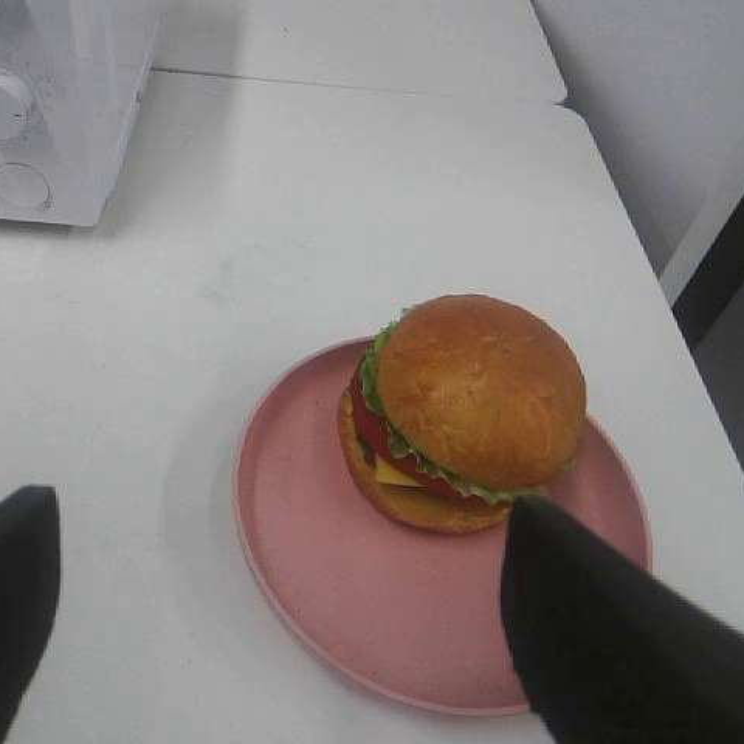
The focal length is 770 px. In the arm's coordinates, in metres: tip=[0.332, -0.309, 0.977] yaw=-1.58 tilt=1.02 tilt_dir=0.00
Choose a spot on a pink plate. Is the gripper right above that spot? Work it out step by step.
Pink plate: pixel (392, 600)
Spot straight below the gripper: below the picture
Gap right in the picture ≈ 0.047 m
Gap up in the picture ≈ 0.073 m
Picture right, in the arm's axes = (cos(yaw), sin(yaw)) = (cos(-1.58), sin(-1.58)) = (-0.009, -1.000)
Picture up, in the arm's axes = (-sin(yaw), cos(yaw)) = (1.000, -0.009)
Move = gap right · picture right + gap up · picture up = 0.047 · (-0.009, -1.000) + 0.073 · (1.000, -0.009) = (0.073, -0.048) m
Goal = tip + move = (0.332, -0.309) + (0.073, -0.048) = (0.405, -0.357) m
Distance to move = √(0.073² + (-0.048)²) = 0.087 m
Lined up (within 0.02 m)? 0.087 ≥ 0.02, so no
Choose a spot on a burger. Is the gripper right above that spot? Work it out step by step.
Burger: pixel (465, 399)
Spot straight below the gripper: below the picture
Gap right in the picture ≈ 0.076 m
Gap up in the picture ≈ 0.133 m
Picture right, in the arm's axes = (cos(yaw), sin(yaw)) = (cos(-1.58), sin(-1.58)) = (-0.009, -1.000)
Picture up, in the arm's axes = (-sin(yaw), cos(yaw)) = (1.000, -0.009)
Move = gap right · picture right + gap up · picture up = 0.076 · (-0.009, -1.000) + 0.133 · (1.000, -0.009) = (0.132, -0.077) m
Goal = tip + move = (0.332, -0.309) + (0.132, -0.077) = (0.464, -0.386) m
Distance to move = √(0.132² + (-0.077)²) = 0.153 m
Lined up (within 0.02 m)? 0.153 ≥ 0.02, so no
